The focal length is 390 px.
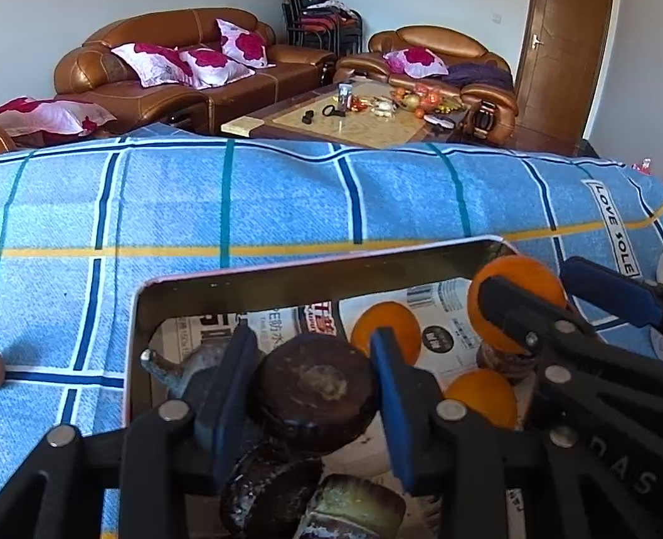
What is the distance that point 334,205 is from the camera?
22.8 cm

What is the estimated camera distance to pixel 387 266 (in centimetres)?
20.3

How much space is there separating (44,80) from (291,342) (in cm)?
251.7

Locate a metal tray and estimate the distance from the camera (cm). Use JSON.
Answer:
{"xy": [298, 267], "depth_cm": 18.1}

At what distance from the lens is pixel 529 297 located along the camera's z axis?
0.413ft

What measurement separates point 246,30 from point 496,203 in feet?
9.95

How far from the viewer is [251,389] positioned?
101 mm

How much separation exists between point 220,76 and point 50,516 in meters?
2.40

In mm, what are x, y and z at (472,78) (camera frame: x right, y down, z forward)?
(1209, -1585, 2795)

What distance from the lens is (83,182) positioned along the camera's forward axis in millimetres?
207

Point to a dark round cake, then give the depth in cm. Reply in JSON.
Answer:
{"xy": [317, 393], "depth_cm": 9.8}

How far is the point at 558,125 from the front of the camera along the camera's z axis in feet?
11.18

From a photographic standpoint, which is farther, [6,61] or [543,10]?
[543,10]

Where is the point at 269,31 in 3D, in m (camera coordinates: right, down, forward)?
(-0.549, -2.163, 2.981)

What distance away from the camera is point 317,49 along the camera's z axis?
10.241 ft

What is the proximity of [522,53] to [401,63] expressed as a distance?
1.48 metres

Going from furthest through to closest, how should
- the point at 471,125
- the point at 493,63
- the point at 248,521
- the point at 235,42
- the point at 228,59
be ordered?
the point at 493,63 > the point at 471,125 > the point at 235,42 > the point at 228,59 > the point at 248,521

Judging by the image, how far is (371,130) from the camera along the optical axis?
140.2cm

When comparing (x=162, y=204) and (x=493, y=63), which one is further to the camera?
(x=493, y=63)
